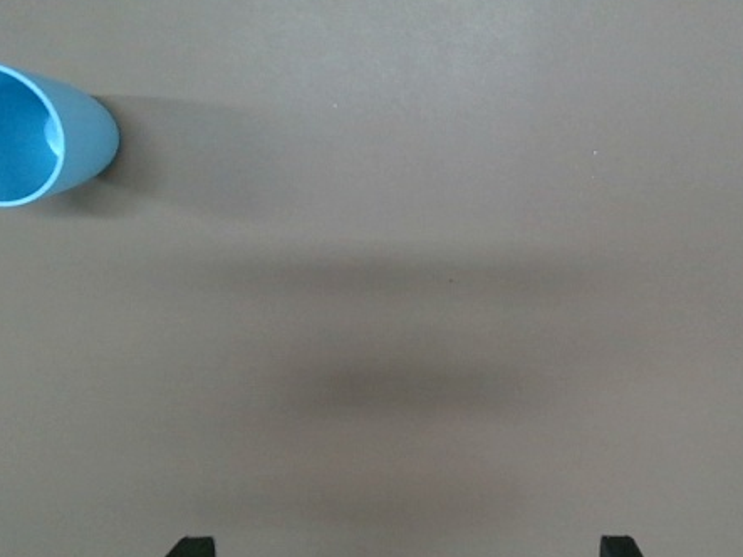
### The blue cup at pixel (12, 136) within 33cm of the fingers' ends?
no

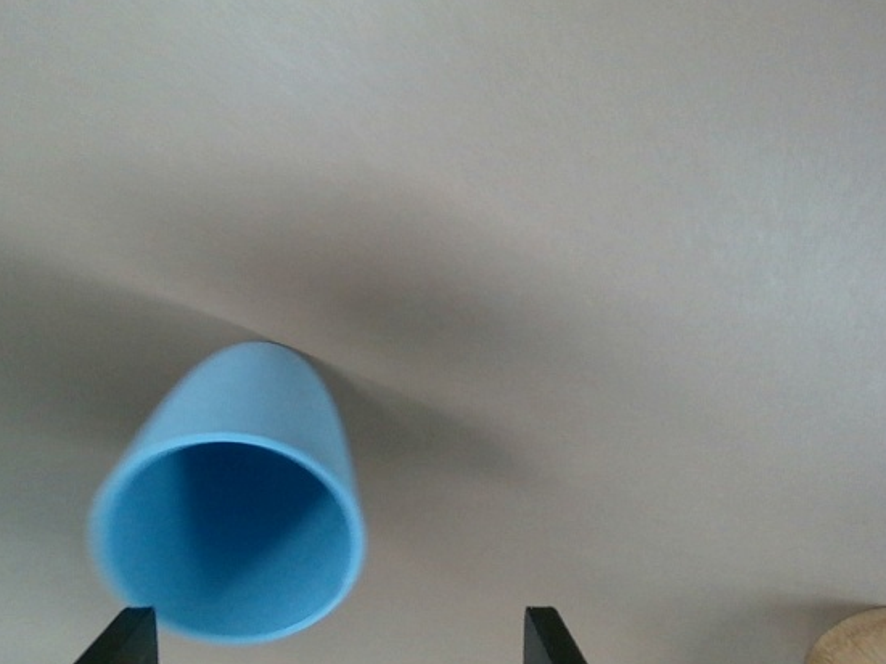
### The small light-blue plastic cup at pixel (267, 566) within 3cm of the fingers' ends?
no

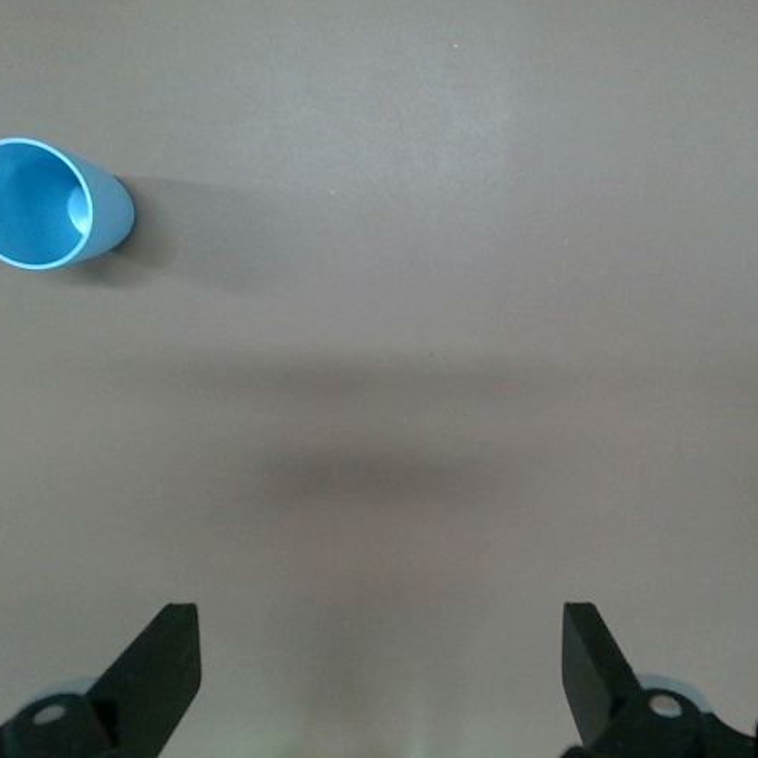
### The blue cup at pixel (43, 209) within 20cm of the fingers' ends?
no

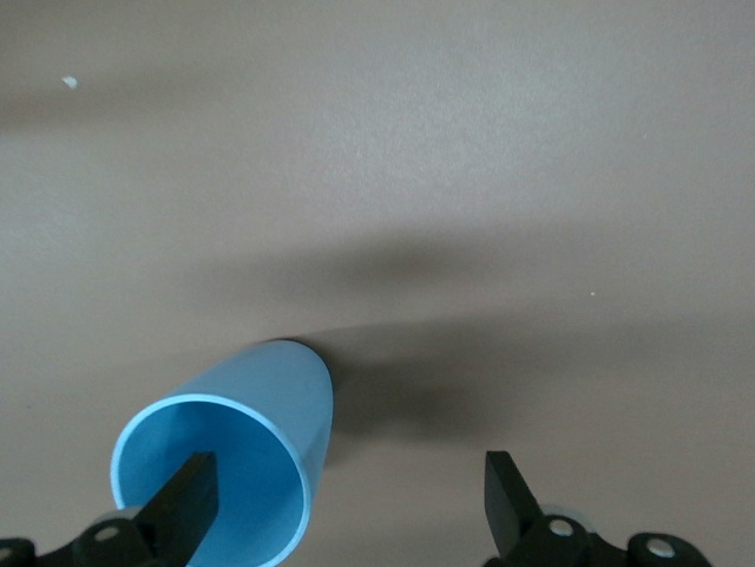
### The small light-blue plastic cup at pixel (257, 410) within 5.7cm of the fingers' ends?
yes

